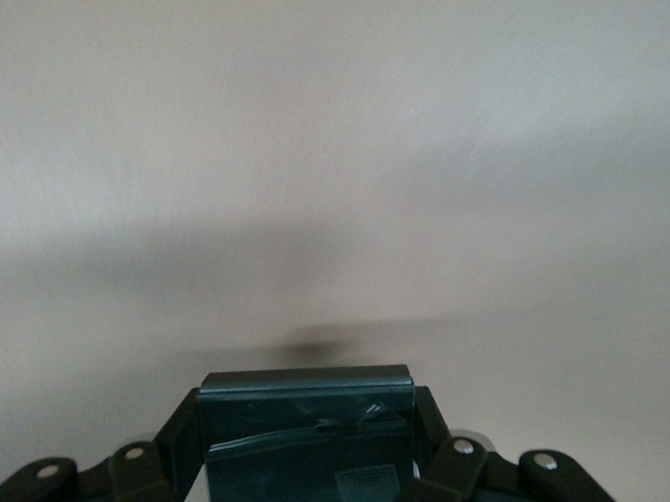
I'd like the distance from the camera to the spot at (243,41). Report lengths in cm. Close to 16.8 cm.
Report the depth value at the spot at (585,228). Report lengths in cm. Close to 17.9 cm.
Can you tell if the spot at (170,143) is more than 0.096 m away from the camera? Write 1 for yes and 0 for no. 1
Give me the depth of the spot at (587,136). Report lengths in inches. It's 6.8 in away.
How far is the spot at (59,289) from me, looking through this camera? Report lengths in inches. 7.1 in from the camera.
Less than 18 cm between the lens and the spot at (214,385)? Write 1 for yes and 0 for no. 1
